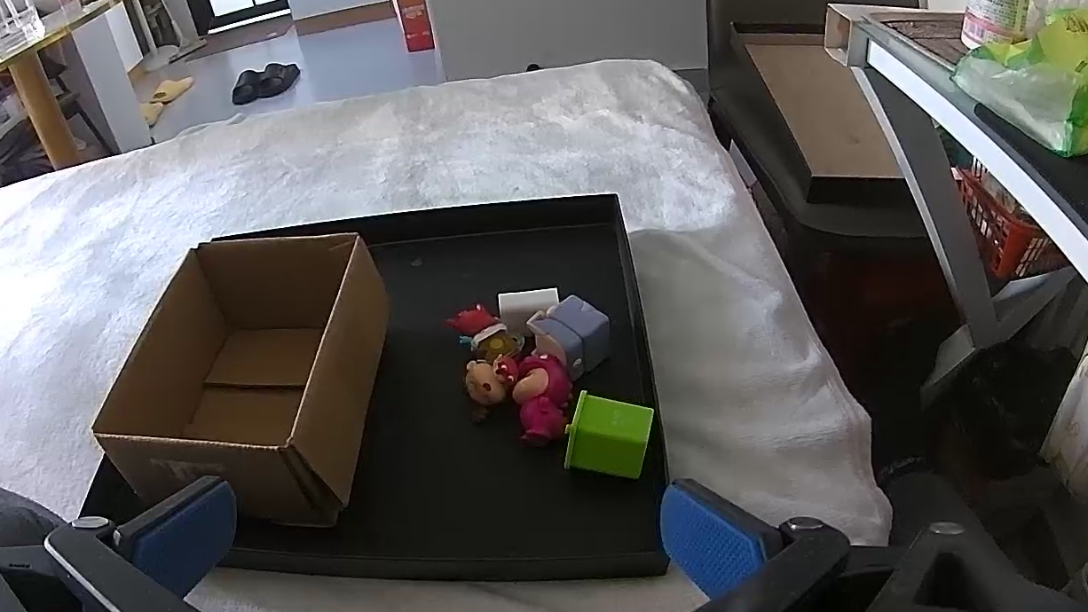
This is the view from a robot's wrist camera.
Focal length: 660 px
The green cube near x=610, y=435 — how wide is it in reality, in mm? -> Probably around 47 mm.
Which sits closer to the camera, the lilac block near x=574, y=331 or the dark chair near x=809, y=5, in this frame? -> The lilac block, it seems.
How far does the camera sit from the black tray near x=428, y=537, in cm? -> The black tray near x=428, y=537 sits about 37.2 cm away.
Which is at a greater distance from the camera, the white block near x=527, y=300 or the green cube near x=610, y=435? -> The white block is further.
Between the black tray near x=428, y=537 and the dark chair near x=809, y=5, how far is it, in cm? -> Looks like 87.2 cm.
